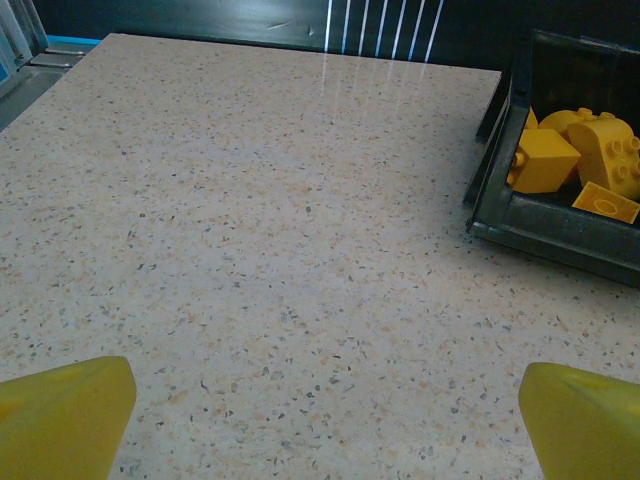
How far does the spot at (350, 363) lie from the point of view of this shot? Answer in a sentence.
That's 177 mm.
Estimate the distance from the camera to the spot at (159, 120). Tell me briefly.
Somewhere near 300 mm.
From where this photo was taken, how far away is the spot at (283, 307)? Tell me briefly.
Roughly 195 mm from the viewpoint.
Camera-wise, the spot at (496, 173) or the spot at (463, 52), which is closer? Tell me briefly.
Closer: the spot at (496, 173)
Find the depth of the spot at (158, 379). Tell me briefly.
Roughly 165 mm from the viewpoint.
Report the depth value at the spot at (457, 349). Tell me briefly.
187 mm or so.
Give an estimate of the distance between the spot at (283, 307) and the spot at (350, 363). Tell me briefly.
roughly 43 mm
